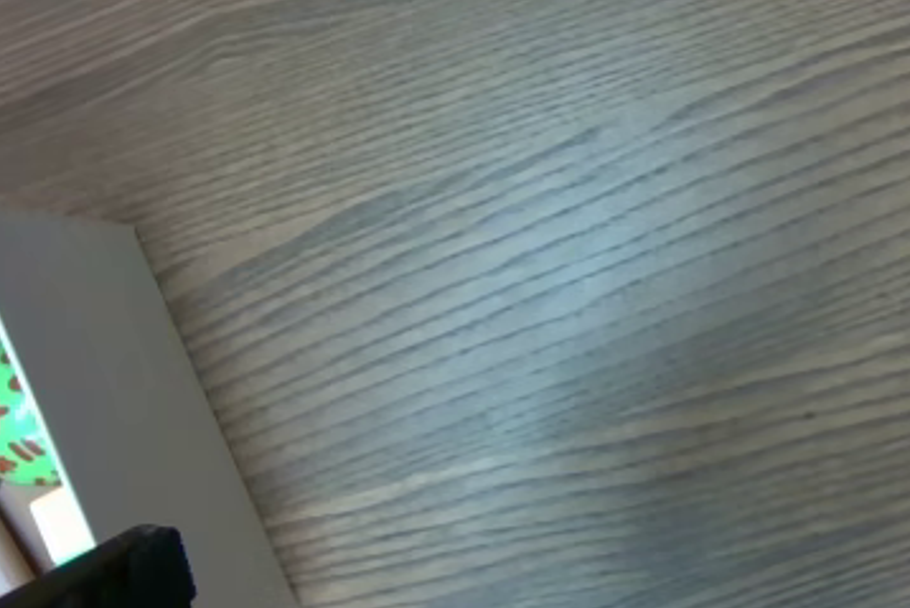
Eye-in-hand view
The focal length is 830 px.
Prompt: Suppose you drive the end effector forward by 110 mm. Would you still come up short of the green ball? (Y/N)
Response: Y

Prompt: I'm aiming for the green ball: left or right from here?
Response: left

